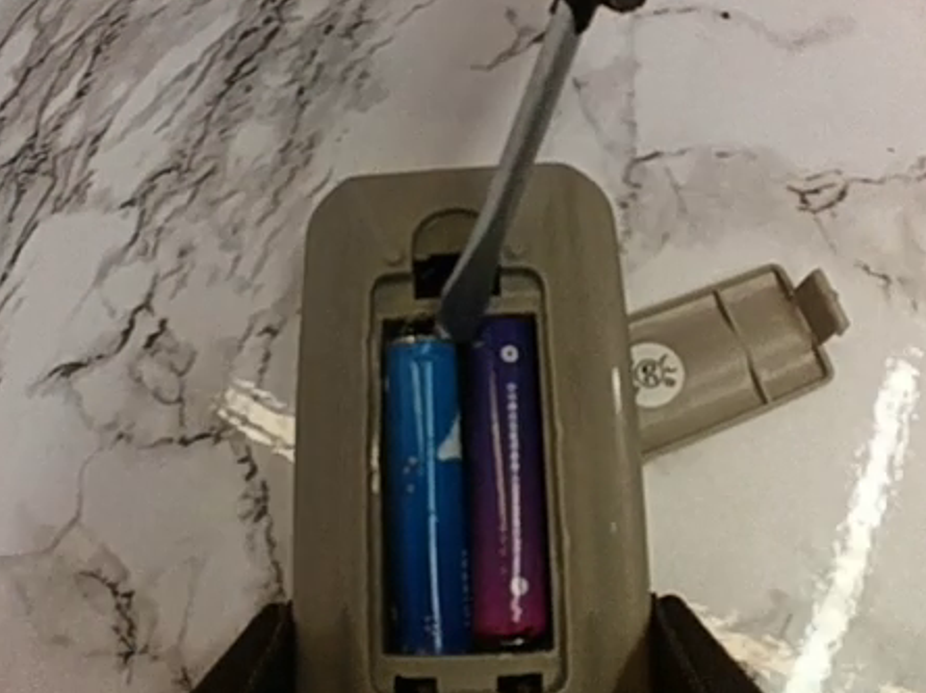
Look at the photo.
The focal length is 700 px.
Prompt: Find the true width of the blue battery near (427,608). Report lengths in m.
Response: 0.010 m.

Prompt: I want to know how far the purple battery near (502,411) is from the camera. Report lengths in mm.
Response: 88 mm.

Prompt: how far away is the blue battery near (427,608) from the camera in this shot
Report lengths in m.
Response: 0.080 m.

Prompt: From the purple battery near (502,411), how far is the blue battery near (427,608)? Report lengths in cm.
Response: 2.7 cm.

